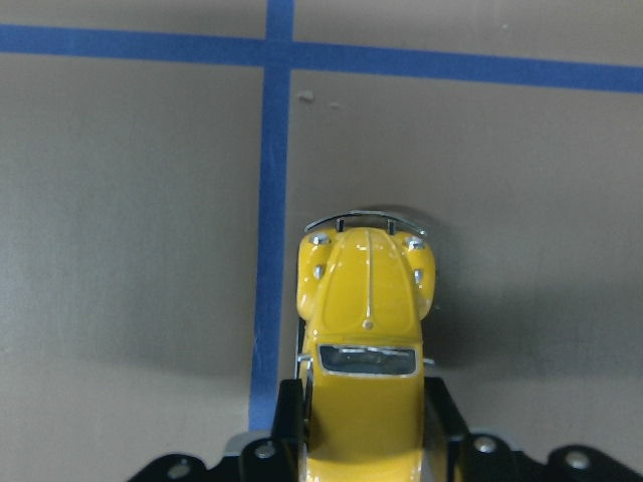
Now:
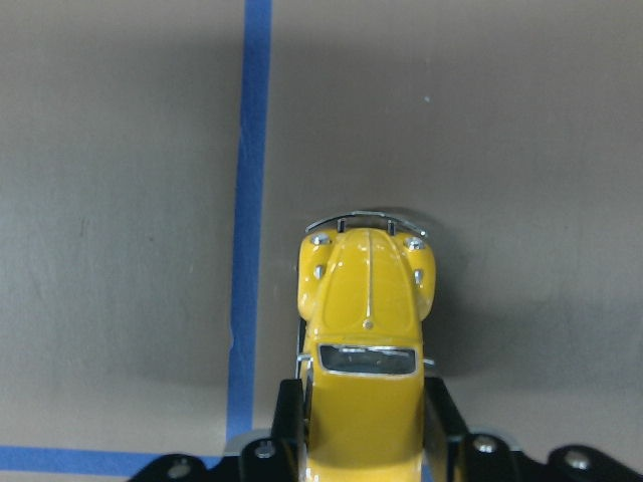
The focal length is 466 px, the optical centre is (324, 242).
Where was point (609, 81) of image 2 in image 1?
[616, 282]
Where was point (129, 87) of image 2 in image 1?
[144, 296]
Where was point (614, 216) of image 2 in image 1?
[619, 410]
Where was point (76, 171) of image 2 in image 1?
[93, 377]
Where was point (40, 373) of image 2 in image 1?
out of view
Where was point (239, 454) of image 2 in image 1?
on the gripper
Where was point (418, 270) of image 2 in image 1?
moved
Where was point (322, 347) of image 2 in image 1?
moved
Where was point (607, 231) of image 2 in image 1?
[612, 424]
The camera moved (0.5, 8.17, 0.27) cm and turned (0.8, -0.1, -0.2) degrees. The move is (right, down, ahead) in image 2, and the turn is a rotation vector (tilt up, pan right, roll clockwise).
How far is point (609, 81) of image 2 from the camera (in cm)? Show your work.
Match in image 1: (616, 282)
Lens distortion: small
With the camera's turn undone = (616, 282) rotated by (-0.8, 0.1, 0.2) degrees = (617, 290)
Parallax in y = 290 - 81 = 209 px
Pixels from centre = 290 - 242 = 48 px
Depth = (focal length * move down - pixels from centre * move ahead) / parallax = (466 * 8.17 - 48 * 0.27) / 209 = (3807.22 - 12.96) / 209 = 3794.26 / 209 = 18.2 cm
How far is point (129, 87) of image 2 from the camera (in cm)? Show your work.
Match in image 1: (144, 296)
Lens distortion: small
With the camera's turn undone = (144, 296) rotated by (-0.8, 0.1, 0.2) degrees = (144, 302)
Parallax in y = 302 - 87 = 215 px
Pixels from centre = 302 - 242 = 60 px
Depth = (focal length * move down - pixels from centre * move ahead) / parallax = (466 * 8.17 - 60 * 0.27) / 215 = (3807.22 - 16.2) / 215 = 3791.02 / 215 = 17.6 cm
